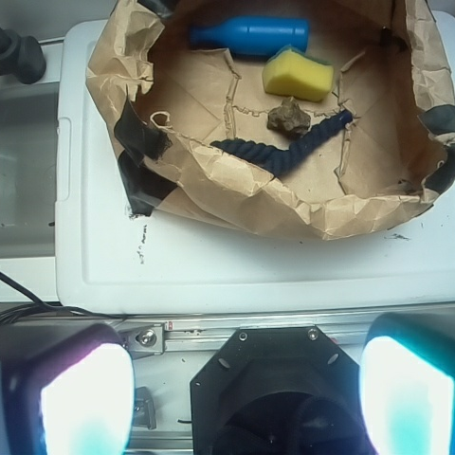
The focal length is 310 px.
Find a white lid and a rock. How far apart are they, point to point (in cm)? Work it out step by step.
White lid: at (262, 269), depth ≈ 28.5 cm
Rock: at (289, 117), depth ≈ 27.5 cm
Gap in the image plane ≈ 13.8 cm
Depth gap = 28.5 - 27.5 = 1.0 cm
Distance = sqrt(gap in the image plane^2 + depth gap^2) = sqrt(13.8^2 + 1.0^2) = 13.8 cm
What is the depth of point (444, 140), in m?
0.20
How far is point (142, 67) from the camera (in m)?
0.21
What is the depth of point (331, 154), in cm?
29.3
